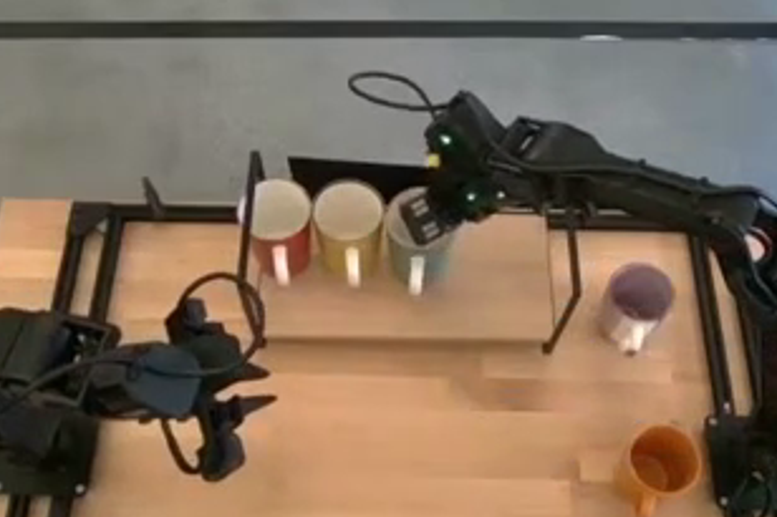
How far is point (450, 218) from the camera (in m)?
0.968
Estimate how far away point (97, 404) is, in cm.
70.4
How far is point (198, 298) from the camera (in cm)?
81.1
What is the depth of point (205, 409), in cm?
78.5
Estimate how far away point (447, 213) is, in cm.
97.4
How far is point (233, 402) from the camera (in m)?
0.795
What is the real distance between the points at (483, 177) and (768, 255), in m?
0.303
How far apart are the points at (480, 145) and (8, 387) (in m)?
0.512
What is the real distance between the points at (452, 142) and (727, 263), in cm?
30.3
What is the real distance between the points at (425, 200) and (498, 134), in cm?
13.5
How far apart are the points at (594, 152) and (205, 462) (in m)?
0.483
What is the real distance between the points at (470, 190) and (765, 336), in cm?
35.0
